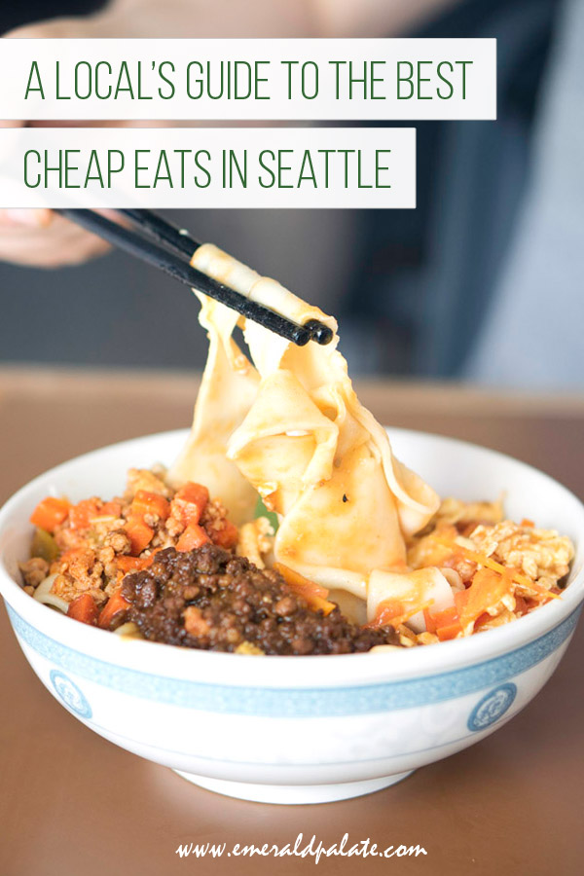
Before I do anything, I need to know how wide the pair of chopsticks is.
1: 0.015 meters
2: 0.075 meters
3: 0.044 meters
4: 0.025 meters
1
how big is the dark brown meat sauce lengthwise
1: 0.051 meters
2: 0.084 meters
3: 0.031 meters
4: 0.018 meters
2
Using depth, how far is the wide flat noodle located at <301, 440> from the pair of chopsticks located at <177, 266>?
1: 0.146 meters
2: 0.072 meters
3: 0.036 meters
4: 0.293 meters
2
